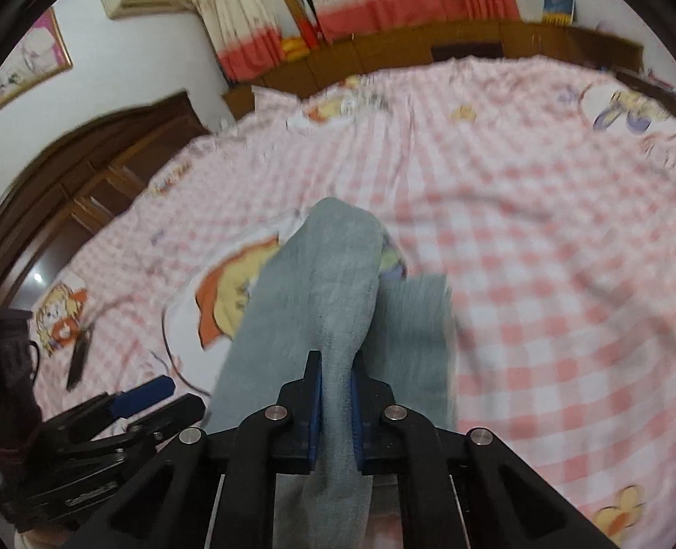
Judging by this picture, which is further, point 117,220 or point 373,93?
point 117,220

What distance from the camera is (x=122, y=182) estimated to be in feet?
3.162

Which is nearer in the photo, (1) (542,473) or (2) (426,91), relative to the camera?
(1) (542,473)

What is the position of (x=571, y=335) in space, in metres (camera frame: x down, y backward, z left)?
(0.041, -0.142, -0.165)

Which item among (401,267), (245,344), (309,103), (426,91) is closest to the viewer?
(245,344)

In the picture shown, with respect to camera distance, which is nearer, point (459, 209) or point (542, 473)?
point (542, 473)

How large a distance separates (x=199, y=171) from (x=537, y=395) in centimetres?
91.3

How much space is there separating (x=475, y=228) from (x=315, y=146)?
37.2 centimetres

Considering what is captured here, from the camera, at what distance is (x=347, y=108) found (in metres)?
0.630

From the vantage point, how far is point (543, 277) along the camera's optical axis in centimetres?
18.1

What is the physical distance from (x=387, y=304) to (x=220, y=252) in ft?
1.103

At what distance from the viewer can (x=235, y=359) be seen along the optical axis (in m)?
0.190

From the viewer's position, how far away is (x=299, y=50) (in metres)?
1.669

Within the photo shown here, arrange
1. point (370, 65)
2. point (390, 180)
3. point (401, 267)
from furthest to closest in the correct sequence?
point (370, 65) → point (390, 180) → point (401, 267)

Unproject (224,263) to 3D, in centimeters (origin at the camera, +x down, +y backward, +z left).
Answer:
(-1.7, -37.3, 16.1)

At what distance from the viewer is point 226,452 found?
0.200ft

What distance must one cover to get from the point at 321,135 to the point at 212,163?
16.45 inches

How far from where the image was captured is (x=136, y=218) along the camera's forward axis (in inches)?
27.04

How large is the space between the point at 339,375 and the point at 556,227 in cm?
24.8

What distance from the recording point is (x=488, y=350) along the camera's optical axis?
0.169 metres

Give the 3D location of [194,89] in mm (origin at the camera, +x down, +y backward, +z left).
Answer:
(-1466, -1617, 1118)

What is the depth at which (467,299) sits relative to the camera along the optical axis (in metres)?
0.202

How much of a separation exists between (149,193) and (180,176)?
0.520 feet
